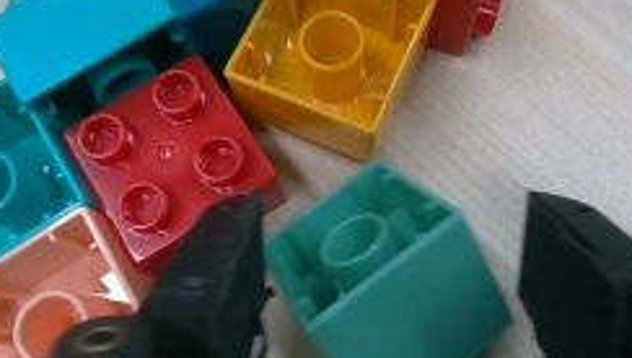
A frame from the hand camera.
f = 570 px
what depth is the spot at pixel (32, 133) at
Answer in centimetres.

12.3 cm

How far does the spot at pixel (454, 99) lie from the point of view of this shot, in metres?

0.129 m

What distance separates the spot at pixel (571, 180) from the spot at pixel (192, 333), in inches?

3.7 in

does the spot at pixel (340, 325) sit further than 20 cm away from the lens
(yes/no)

no

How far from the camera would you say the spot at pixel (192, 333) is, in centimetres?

6.5 cm

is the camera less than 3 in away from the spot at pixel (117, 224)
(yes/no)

no

